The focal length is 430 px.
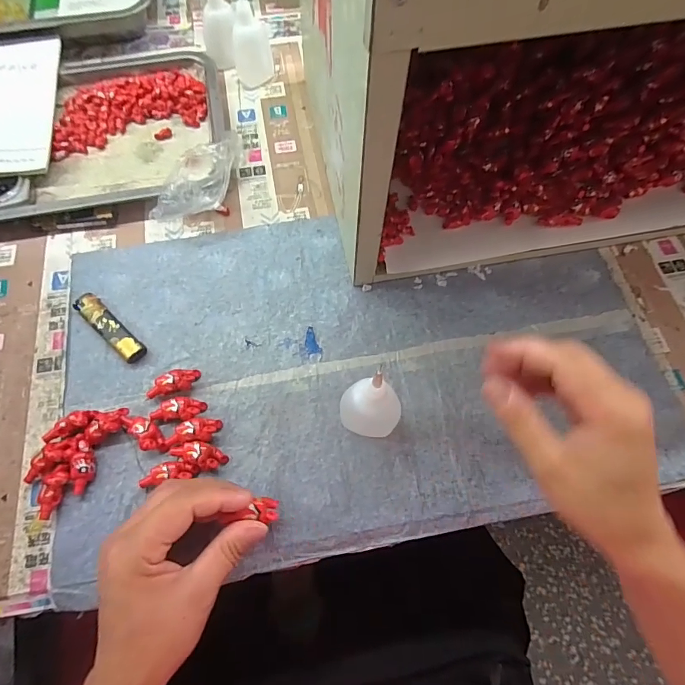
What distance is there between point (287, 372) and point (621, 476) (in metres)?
0.24

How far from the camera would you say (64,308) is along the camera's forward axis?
15.08 inches

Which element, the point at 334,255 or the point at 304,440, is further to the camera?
the point at 334,255

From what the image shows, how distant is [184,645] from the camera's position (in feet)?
0.80

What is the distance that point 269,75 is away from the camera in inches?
19.82

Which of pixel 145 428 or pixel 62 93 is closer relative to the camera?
pixel 145 428

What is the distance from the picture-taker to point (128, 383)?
0.36 metres

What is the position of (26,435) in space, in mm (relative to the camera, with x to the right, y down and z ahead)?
(-255, 75, 337)

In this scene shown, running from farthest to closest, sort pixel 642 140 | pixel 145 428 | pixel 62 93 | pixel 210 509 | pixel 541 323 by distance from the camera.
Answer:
pixel 62 93
pixel 642 140
pixel 541 323
pixel 145 428
pixel 210 509

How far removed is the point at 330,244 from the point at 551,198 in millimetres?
212

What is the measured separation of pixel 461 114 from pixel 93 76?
1.439ft

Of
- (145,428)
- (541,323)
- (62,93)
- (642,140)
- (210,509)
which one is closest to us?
(210,509)

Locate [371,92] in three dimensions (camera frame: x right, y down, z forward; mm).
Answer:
(15, -131, 224)

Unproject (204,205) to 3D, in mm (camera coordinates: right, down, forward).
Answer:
(-130, -128, 396)

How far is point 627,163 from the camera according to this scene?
0.42 meters

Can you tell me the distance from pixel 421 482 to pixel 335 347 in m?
0.13

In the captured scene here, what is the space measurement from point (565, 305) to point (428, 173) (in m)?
0.18

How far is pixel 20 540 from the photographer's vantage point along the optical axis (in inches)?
12.12

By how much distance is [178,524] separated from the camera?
25.2 cm

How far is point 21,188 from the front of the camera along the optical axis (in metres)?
0.42

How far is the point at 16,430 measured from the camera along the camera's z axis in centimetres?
33.9

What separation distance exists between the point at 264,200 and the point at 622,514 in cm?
39.1
